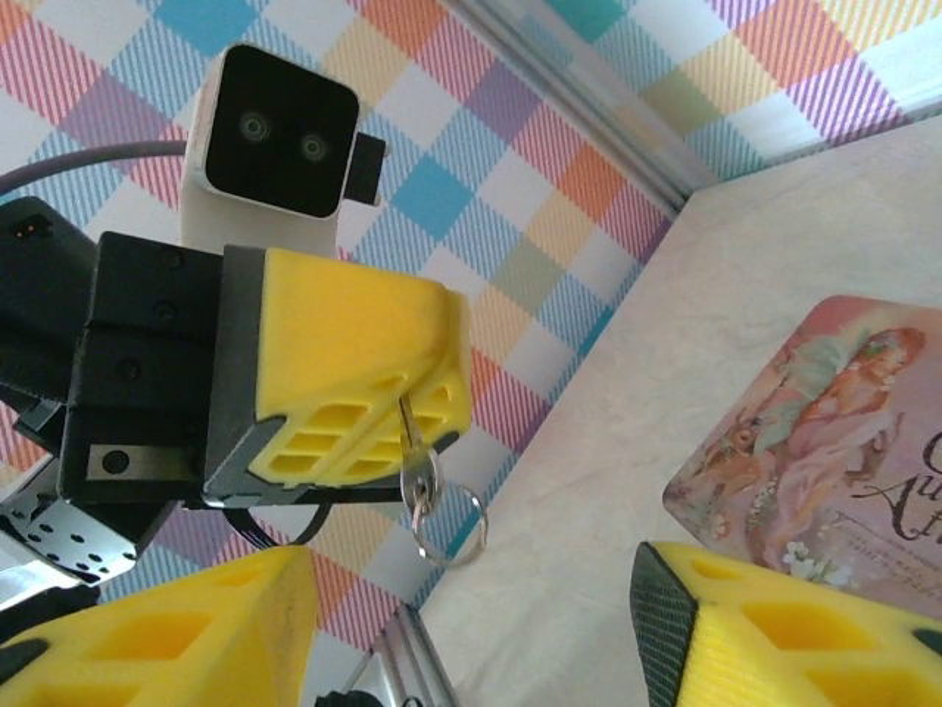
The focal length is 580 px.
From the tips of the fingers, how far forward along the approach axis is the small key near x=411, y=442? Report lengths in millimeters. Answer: about 37 mm
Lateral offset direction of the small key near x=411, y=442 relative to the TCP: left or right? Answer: left
